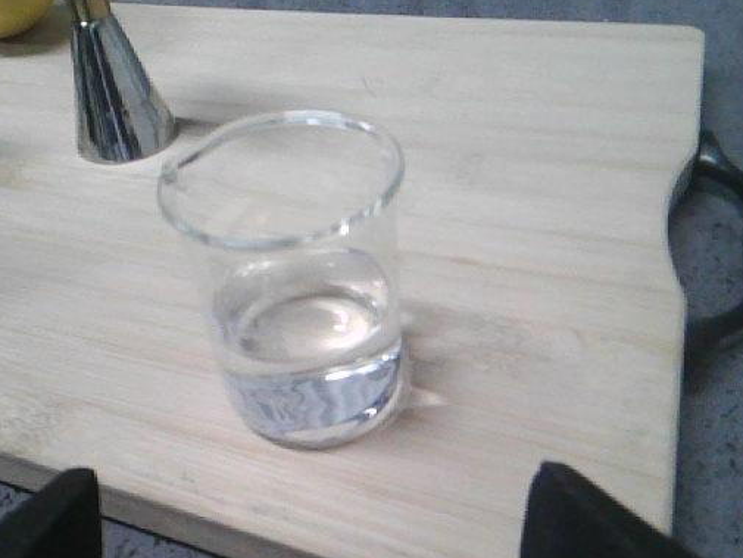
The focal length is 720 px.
Is the black handle near (705, 334) left or right of the robot hand?
Options: left | right
-> right
